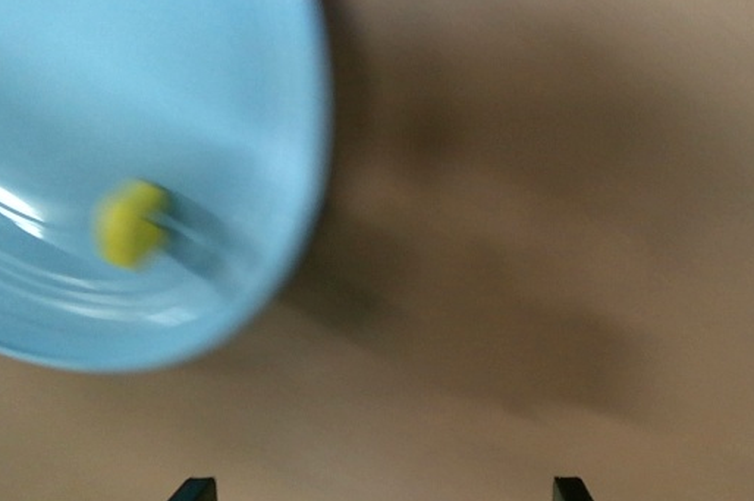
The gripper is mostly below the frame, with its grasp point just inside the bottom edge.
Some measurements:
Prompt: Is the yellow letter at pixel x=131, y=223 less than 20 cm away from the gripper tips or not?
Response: Yes

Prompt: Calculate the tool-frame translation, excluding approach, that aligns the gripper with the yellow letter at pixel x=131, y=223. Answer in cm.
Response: left 7.6, then up 7.7

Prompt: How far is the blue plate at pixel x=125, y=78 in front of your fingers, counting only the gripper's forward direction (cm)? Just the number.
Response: 0.8

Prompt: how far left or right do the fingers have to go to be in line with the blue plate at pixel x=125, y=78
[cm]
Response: left 7.5

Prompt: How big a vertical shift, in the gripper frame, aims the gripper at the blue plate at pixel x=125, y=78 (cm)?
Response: up 11.8

